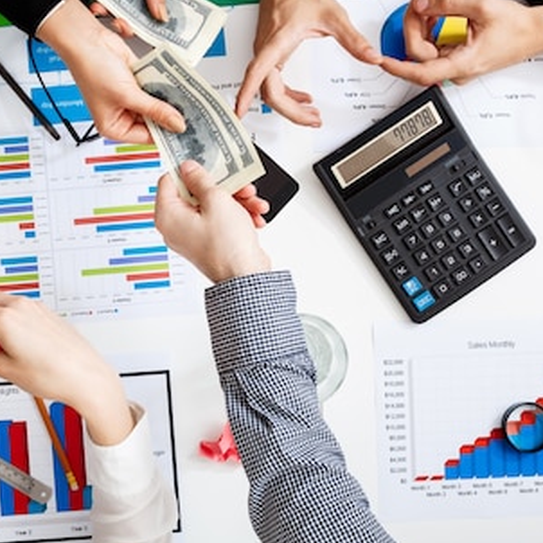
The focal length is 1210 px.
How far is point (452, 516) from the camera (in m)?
1.25
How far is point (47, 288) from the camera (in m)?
1.23
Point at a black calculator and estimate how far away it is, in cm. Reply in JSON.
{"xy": [425, 205], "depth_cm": 122.2}
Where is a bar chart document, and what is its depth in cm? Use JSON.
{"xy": [475, 400], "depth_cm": 124.0}
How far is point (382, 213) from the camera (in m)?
1.22
